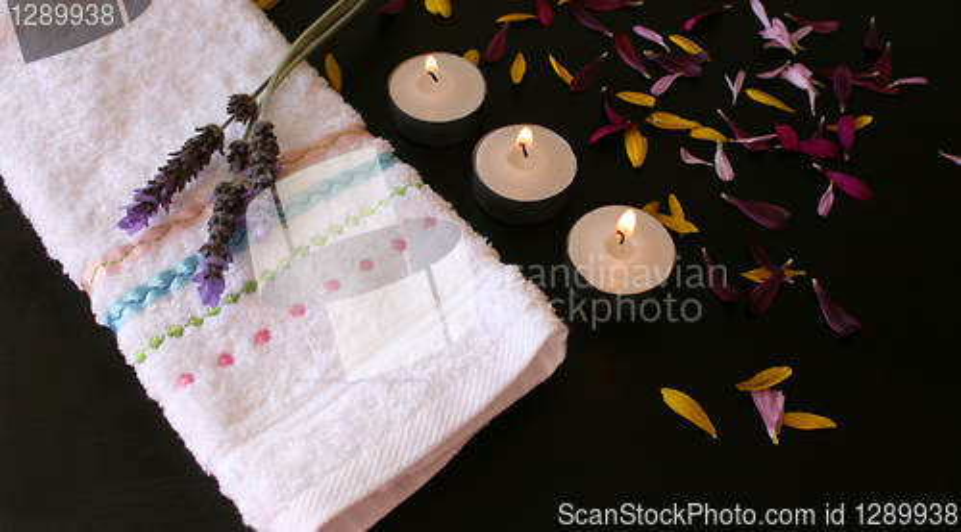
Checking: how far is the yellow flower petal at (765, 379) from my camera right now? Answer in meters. 0.301 m.
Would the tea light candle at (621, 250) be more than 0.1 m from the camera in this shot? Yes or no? yes
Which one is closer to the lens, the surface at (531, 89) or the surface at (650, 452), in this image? That's the surface at (650, 452).
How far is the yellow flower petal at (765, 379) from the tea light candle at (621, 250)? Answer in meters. Straight line: 0.067 m.
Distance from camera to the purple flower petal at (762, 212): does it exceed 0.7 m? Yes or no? no
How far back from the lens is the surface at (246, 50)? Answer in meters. Close to 0.330 m.
